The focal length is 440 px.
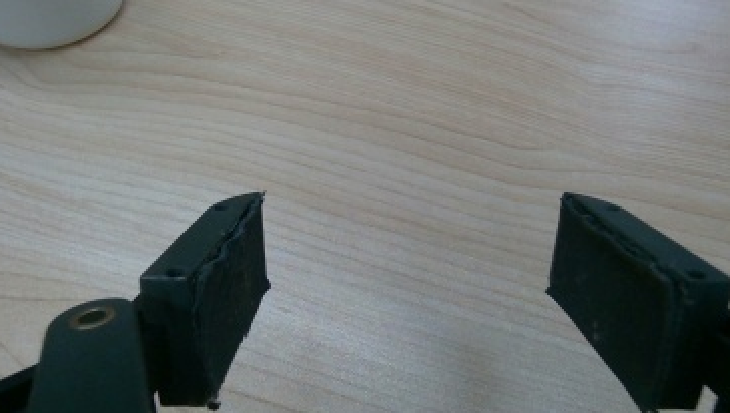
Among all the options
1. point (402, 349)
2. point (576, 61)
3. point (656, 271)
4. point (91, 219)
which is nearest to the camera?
point (656, 271)

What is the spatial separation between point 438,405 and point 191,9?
8.64 inches

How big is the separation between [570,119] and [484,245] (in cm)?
7.5

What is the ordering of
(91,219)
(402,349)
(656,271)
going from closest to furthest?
(656,271), (402,349), (91,219)

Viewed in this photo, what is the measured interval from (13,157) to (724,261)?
0.268 metres

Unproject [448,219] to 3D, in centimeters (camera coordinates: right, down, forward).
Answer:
(3.0, 0.5, 15.8)

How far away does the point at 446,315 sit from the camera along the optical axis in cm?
13.9

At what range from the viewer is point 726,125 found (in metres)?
0.181

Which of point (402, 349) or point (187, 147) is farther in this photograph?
point (187, 147)

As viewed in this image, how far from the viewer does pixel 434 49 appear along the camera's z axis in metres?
0.207

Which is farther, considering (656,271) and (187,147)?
(187,147)

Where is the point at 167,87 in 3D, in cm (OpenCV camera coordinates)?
(-8.9, -5.4, 19.5)

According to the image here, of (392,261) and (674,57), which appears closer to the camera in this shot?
(392,261)

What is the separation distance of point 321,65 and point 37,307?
144 millimetres

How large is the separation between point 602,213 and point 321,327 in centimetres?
8.8

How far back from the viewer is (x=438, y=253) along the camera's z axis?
5.93 inches

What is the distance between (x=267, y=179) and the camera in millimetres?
168

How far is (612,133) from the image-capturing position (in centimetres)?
17.9

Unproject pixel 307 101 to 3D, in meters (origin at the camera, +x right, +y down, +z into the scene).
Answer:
(-0.025, -0.046, 0.190)

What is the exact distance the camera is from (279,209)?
0.161 metres

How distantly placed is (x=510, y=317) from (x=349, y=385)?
0.054m

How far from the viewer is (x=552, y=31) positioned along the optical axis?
0.704 ft

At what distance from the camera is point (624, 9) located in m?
0.223
